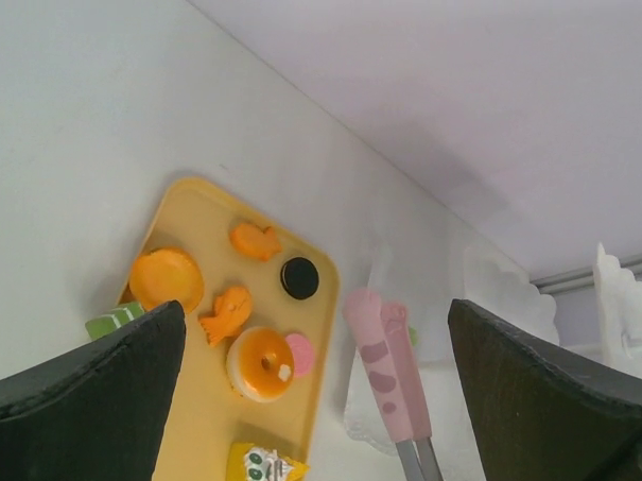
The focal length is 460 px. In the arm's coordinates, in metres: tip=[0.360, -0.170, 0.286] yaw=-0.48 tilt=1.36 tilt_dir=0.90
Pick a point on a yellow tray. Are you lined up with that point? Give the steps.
Yellow tray: at (218, 418)
Spot straight below the gripper: (77, 390)
Gap right in the picture ~ 0.119 m
Gap up in the picture ~ -0.015 m
Picture right, in the arm's axes = (cos(yaw), sin(yaw)) = (cos(-0.48), sin(-0.48)) = (0.887, -0.462)
Picture up, in the arm's axes = (-sin(yaw), cos(yaw)) = (0.462, 0.887)
Move = gap right * picture right + gap up * picture up = 0.119 * (0.887, -0.462) + (-0.015) * (0.462, 0.887) = (0.099, -0.068) m
Target = tip + move = (0.360, -0.170) + (0.099, -0.068) = (0.459, -0.238) m
Distance to move = sqrt(0.099**2 + (-0.068)**2) = 0.120 m
Lined up (within 0.02 m)? 0.120 >= 0.02, so no
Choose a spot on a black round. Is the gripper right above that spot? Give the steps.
Black round: at (298, 270)
Spot straight below the gripper: (77, 390)
Gap right in the picture ~ 0.197 m
Gap up in the picture ~ 0.144 m
Picture right, in the arm's axes = (cos(yaw), sin(yaw)) = (cos(-0.48), sin(-0.48)) = (0.887, -0.462)
Picture up, in the arm's axes = (-sin(yaw), cos(yaw)) = (0.462, 0.887)
Move = gap right * picture right + gap up * picture up = 0.197 * (0.887, -0.462) + 0.144 * (0.462, 0.887) = (0.241, 0.037) m
Target = tip + move = (0.360, -0.170) + (0.241, 0.037) = (0.601, -0.133) m
Distance to move = sqrt(0.241**2 + 0.037**2) = 0.244 m
Lined up (within 0.02 m)? 0.244 >= 0.02, so no
